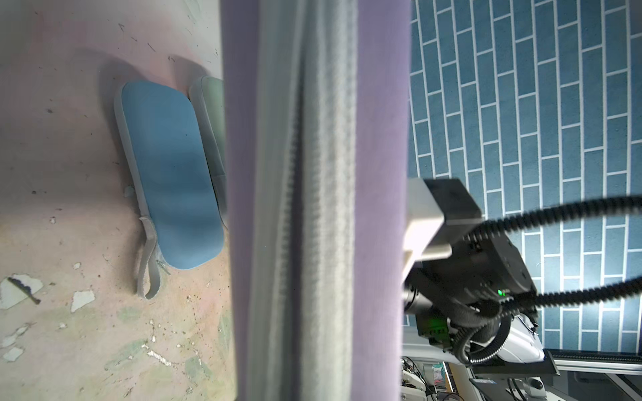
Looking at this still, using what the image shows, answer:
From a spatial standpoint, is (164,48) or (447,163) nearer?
(164,48)

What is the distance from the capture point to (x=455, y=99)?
61.6cm

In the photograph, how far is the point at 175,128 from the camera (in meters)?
0.226

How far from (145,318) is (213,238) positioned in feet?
0.309

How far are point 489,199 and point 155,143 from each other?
77.2cm

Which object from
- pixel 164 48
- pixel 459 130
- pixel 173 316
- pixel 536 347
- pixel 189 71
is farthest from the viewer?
pixel 459 130

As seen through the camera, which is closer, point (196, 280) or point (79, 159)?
point (79, 159)

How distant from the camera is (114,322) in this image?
0.648 feet

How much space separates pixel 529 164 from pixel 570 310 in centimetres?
40.3

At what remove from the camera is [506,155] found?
1.984 ft

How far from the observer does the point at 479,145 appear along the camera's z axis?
61.9cm

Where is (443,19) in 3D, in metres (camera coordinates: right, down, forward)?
(0.344, -0.483, 0.593)

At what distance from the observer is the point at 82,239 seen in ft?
0.602

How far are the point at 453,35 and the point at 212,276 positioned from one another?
782mm

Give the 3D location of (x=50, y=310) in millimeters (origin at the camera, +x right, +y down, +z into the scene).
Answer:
(-190, 64, 162)

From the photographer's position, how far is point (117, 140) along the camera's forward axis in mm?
215

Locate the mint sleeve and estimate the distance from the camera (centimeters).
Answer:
(209, 132), 27.4 centimeters

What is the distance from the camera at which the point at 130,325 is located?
0.209 m
